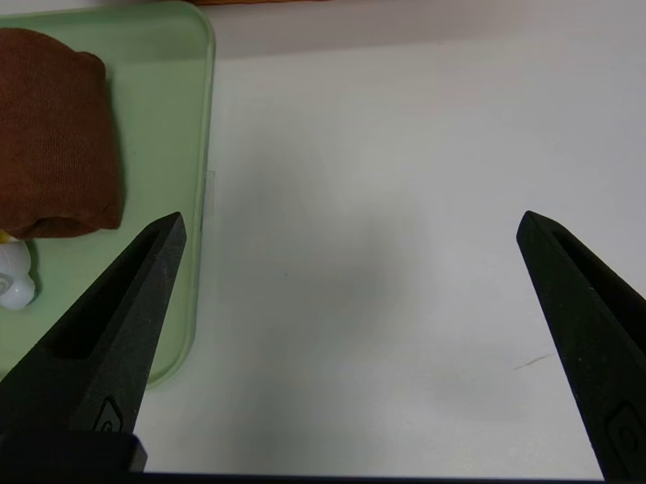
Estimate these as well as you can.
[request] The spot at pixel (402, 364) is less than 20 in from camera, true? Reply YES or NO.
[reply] YES
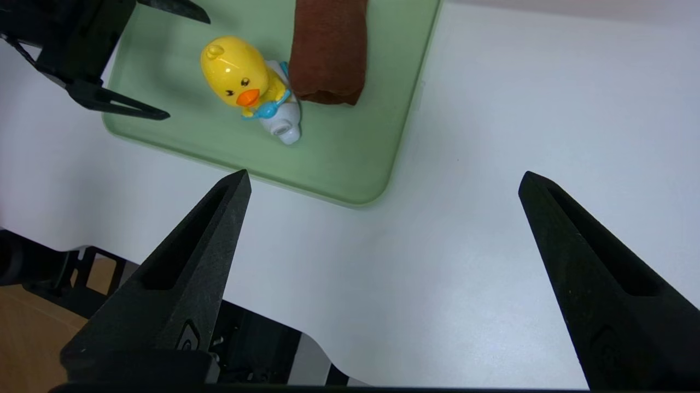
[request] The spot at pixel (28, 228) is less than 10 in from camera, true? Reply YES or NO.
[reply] NO
